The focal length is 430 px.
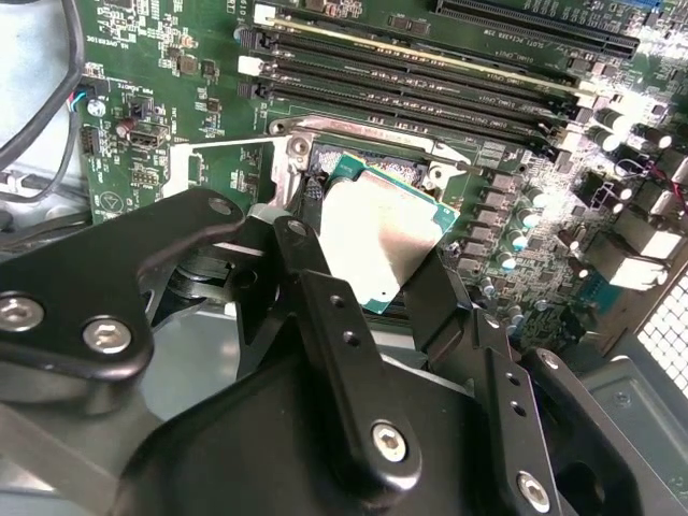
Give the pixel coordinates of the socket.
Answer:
(335, 161)

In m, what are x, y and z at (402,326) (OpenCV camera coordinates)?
(0.039, 0.047, 0.278)

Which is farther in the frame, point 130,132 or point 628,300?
point 628,300

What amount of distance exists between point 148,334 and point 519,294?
241 mm

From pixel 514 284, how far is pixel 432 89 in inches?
5.10

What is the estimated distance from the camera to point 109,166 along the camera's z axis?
0.719 ft

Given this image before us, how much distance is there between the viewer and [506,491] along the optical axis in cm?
6.6

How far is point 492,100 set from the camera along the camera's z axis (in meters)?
0.199

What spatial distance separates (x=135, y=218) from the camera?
9.1cm

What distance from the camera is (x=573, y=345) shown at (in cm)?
27.0

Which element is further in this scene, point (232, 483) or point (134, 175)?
point (134, 175)

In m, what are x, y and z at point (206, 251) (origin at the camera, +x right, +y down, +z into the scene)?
(-0.034, -0.001, 0.106)

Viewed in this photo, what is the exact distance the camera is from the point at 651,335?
223mm

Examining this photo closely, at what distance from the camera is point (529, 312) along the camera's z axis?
272mm

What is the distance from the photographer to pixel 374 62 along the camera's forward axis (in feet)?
0.620

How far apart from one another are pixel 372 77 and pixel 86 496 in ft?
0.600

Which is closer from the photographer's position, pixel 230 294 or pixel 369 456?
pixel 369 456

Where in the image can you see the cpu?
(376, 230)
